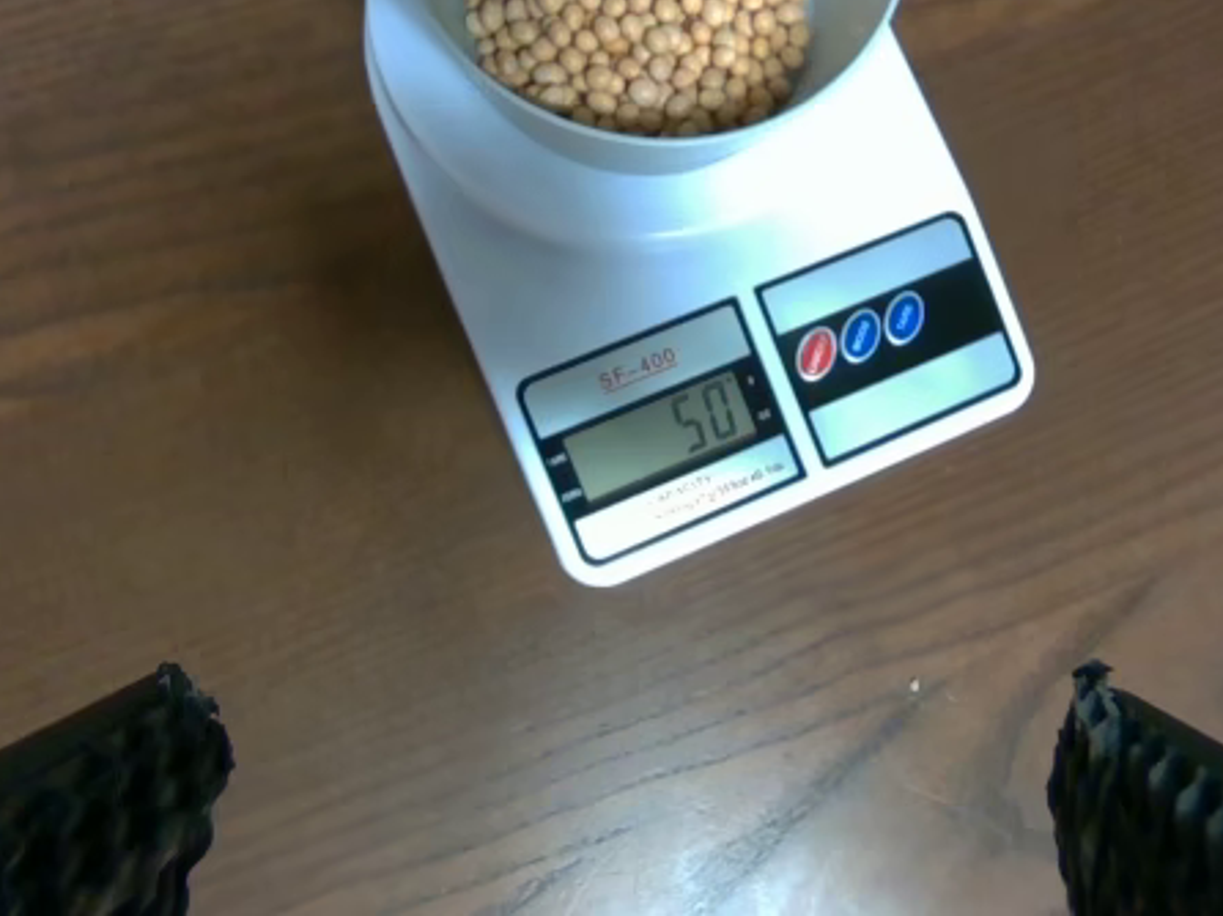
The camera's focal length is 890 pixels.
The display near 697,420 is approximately 1.9 cm in width.
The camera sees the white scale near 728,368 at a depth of 25.3 cm.
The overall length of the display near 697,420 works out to 5.1 cm.
